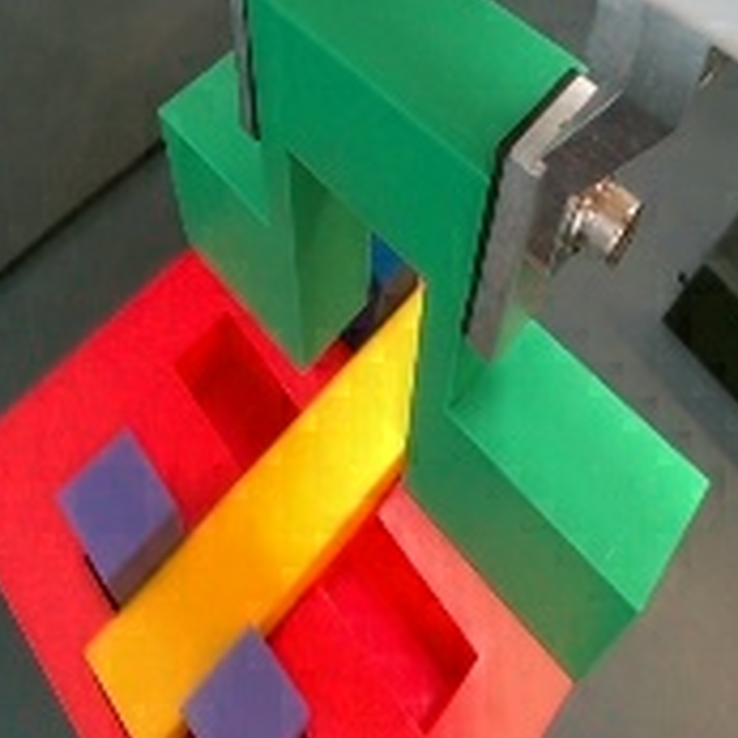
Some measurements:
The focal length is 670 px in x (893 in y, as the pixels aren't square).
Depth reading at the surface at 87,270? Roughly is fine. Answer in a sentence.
The distance from the camera to the surface at 87,270 comes out to 15 in.
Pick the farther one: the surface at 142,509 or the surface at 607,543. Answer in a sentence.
Comparing the surface at 142,509 with the surface at 607,543, the object at greater depth is the surface at 142,509.
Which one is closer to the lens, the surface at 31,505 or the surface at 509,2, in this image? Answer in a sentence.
Of the surface at 31,505 and the surface at 509,2, the lower depth value goes to the surface at 31,505.
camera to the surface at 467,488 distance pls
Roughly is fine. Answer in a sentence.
The surface at 467,488 lies at roughly 7 in from the camera.
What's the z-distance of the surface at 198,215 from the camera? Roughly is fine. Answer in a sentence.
The surface at 198,215 is at a depth of 9 in.
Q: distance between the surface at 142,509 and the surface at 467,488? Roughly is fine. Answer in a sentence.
The direct distance between the surface at 142,509 and the surface at 467,488 works out to 5 in.
